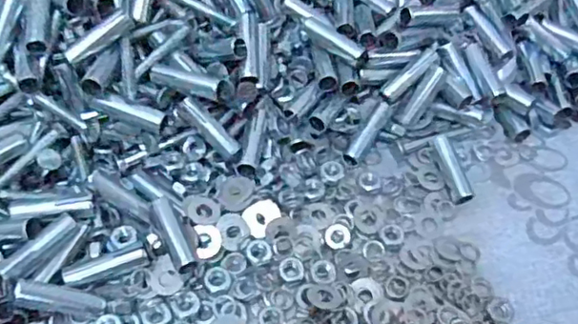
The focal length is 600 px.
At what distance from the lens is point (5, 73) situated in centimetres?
30.9

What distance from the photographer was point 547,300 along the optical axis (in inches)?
11.72

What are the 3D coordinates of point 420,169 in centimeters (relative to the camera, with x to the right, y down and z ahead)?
(7.4, 0.4, 33.9)

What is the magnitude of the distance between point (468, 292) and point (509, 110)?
12.1cm

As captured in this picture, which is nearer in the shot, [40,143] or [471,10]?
[40,143]

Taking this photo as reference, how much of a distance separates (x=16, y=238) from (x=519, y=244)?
0.831 ft

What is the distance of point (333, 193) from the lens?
12.72 inches

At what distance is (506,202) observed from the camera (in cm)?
33.4

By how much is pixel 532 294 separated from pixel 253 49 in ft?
0.637

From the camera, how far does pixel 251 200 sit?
0.308m

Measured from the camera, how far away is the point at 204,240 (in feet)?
0.983

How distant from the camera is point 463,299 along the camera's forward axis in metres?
0.293

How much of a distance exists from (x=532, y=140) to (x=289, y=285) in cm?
17.6

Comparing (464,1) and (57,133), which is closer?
(57,133)

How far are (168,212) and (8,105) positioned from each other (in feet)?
0.345

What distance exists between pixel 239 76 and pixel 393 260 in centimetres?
12.7

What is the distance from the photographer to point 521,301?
295mm

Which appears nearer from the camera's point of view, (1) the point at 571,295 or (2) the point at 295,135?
(1) the point at 571,295

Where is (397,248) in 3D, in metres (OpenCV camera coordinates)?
(0.056, 0.045, 0.310)

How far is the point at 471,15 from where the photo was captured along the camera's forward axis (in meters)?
0.377

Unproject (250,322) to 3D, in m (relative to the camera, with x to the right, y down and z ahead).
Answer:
(-0.018, 0.075, 0.279)
